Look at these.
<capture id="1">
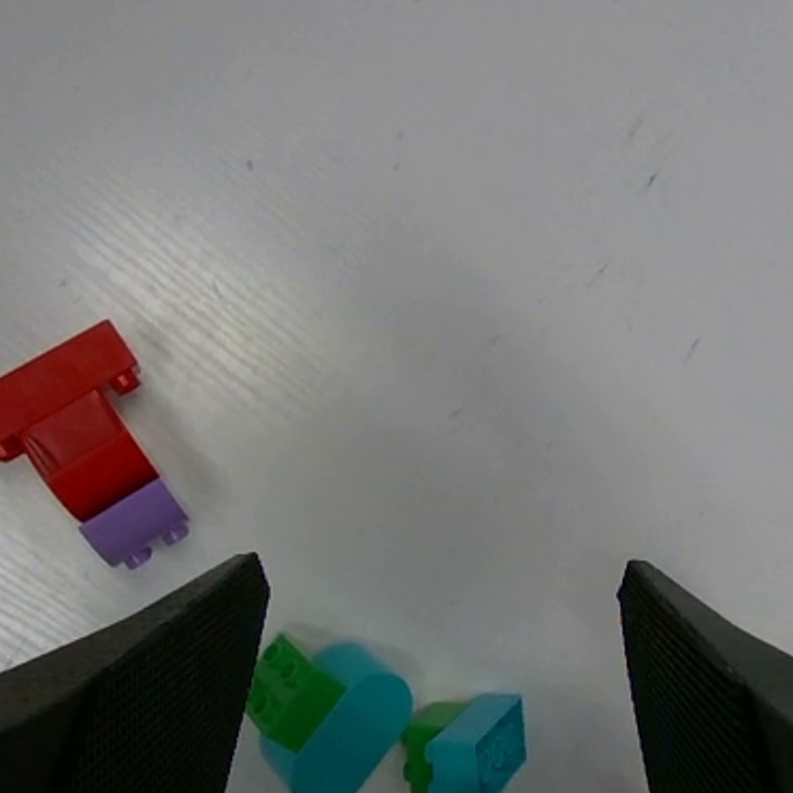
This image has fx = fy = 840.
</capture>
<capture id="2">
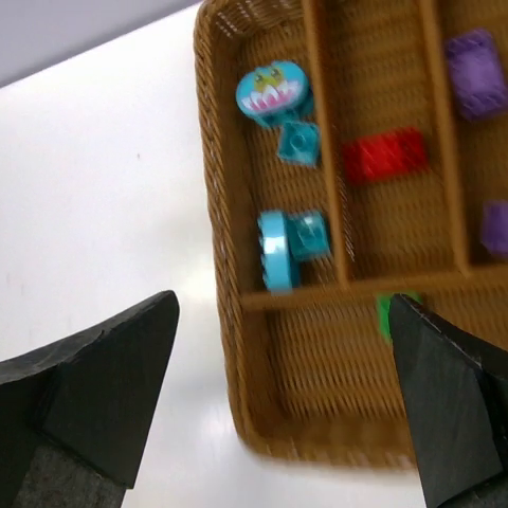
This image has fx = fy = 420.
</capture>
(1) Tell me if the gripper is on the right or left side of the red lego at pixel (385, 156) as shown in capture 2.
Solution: left
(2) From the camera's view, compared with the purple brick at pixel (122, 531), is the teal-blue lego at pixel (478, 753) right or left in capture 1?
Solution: right
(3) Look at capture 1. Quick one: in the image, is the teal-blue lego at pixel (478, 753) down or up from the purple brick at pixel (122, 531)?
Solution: down
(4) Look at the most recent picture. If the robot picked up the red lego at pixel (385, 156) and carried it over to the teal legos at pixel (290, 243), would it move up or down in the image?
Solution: down
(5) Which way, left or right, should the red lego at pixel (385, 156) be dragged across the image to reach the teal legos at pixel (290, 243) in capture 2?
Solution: left
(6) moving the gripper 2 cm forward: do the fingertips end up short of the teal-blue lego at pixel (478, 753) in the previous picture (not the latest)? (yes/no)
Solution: Yes
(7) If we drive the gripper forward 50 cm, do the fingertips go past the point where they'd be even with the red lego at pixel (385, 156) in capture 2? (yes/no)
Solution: Yes
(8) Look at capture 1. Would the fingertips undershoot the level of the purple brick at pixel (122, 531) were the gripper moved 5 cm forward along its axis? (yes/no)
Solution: Yes
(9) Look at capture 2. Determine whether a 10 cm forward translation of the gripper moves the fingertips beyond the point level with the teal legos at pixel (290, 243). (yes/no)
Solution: No
